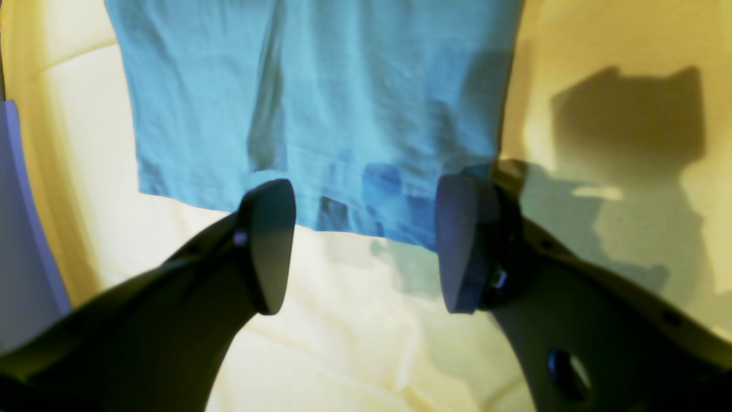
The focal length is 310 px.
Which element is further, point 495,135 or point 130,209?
point 130,209

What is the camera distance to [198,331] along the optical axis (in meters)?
0.070

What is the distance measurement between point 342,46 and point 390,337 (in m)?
0.163

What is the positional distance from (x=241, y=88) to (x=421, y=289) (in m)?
0.156

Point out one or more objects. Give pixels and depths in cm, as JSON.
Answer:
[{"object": "T-shirt", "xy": [321, 103], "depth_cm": 16.3}]

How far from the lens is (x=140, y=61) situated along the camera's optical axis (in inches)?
8.46

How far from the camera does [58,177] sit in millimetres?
324

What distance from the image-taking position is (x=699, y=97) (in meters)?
0.103

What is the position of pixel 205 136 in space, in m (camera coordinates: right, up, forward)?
(-0.111, 0.049, 0.207)

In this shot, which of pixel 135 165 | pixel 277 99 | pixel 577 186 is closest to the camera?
pixel 577 186

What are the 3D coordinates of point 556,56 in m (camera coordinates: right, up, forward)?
(0.070, 0.058, 0.117)

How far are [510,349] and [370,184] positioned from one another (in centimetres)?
11.1

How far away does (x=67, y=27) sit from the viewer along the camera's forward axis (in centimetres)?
24.2

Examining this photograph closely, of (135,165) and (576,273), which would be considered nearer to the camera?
(576,273)

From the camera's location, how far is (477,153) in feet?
0.452

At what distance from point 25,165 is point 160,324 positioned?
455 millimetres

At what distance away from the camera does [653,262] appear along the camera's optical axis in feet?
0.407

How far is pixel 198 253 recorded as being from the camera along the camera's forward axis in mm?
74
